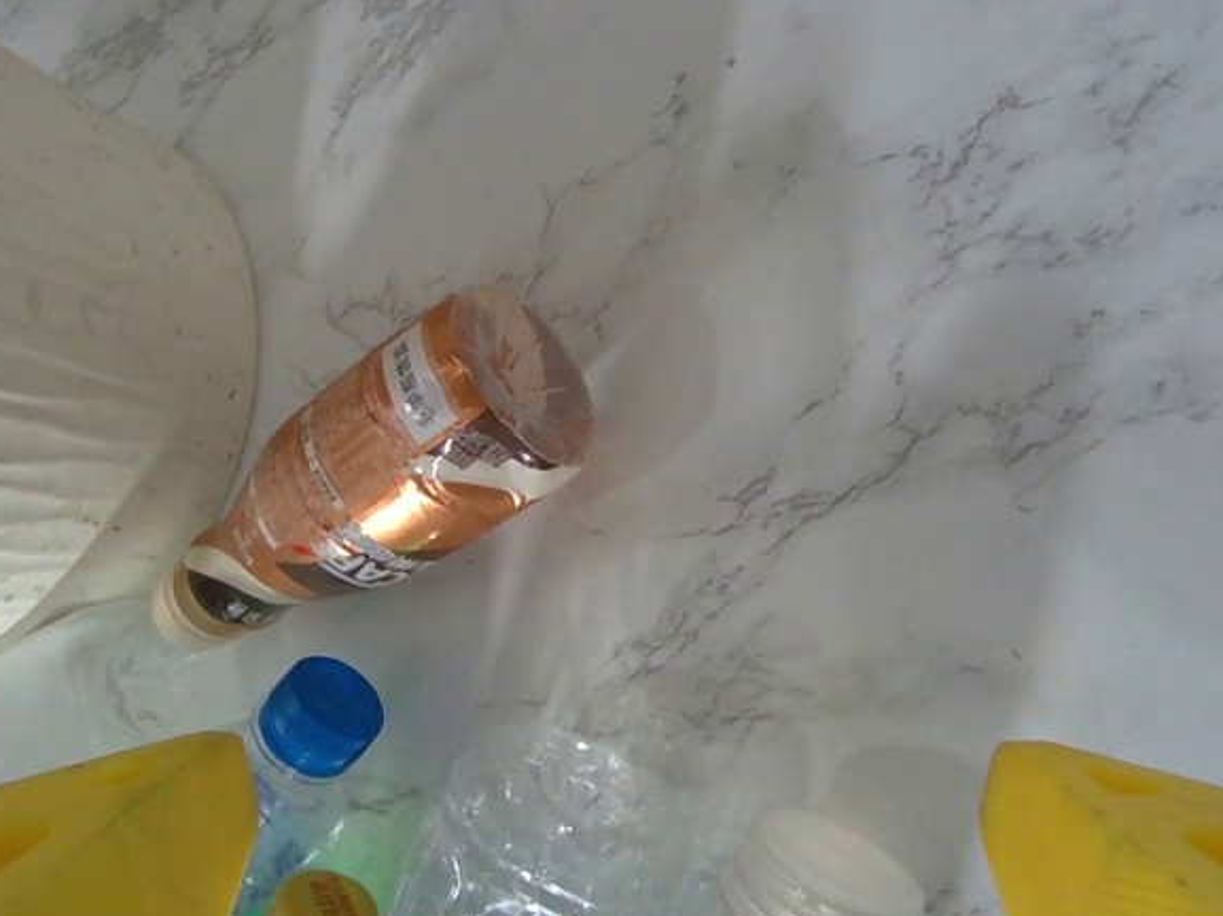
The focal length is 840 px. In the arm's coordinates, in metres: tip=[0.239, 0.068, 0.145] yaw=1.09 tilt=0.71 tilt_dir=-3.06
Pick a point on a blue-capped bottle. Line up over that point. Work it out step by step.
Blue-capped bottle: at (321, 717)
Spot straight below the gripper: (842, 676)
Offset right in the picture: about -0.137 m
Offset up in the picture: about -0.013 m
Picture right, in the arm's axes = (cos(yaw), sin(yaw)) = (cos(1.09), sin(1.09)) = (0.462, 0.887)
Picture up, in the arm's axes = (-sin(yaw), cos(yaw)) = (-0.887, 0.462)
Move = offset right * picture right + offset up * picture up = -0.137 * (0.462, 0.887) + (-0.013) * (-0.887, 0.462) = (-0.052, -0.128) m
New position = tip + move = (0.239, 0.068) + (-0.052, -0.128) = (0.187, -0.060) m
Length of the move = sqrt((-0.052)^2 + (-0.128)^2) = 0.138 m
Lined up to begin with (within 0.02 m)? 0.138 >= 0.02, so no
